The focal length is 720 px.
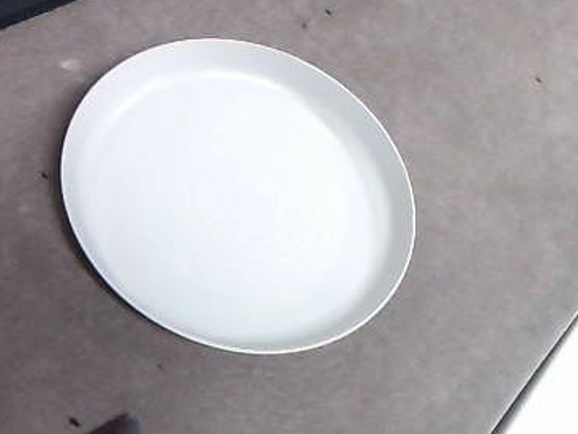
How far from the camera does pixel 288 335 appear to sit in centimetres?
36.6

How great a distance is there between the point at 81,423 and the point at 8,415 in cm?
2.9

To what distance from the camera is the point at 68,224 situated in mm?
366

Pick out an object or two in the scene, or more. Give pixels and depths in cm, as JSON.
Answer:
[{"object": "plate", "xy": [239, 194], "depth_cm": 39.9}]

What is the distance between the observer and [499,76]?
1.694 ft

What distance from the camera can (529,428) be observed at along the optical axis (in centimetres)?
39.1

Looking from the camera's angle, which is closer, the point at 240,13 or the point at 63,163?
the point at 63,163

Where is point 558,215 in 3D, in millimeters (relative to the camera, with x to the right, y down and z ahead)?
(183, -2, 471)

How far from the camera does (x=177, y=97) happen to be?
0.41 m

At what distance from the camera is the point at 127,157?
1.272 ft

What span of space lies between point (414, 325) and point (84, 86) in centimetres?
22.0

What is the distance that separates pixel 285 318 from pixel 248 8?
208 mm

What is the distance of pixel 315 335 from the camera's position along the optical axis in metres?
0.37

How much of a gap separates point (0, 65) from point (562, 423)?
36.2 centimetres

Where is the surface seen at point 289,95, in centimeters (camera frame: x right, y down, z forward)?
(0.1, -7.3, 43.8)

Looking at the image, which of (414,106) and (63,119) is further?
(414,106)

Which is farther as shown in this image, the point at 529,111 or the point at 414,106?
the point at 529,111

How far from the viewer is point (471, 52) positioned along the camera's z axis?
1.701 feet
